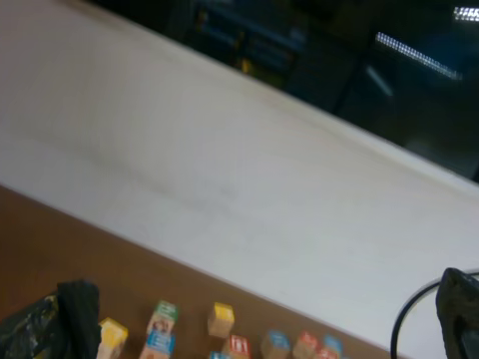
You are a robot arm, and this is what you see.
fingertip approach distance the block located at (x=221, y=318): 0.271 m.
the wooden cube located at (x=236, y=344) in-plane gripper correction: 0.030 m to the left, 0.320 m down.
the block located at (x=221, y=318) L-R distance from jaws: 0.055 m to the left.
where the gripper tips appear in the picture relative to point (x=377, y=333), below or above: Above.
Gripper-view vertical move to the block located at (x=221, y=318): Down.
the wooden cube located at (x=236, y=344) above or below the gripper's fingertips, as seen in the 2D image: Below.
